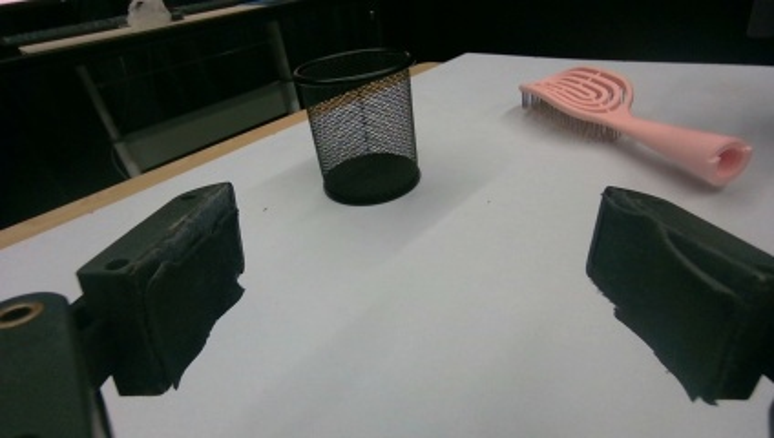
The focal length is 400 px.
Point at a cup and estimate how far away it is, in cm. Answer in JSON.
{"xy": [362, 125], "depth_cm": 27.7}
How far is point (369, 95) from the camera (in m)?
0.265
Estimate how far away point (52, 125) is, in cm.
131.2
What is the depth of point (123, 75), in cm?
148.1
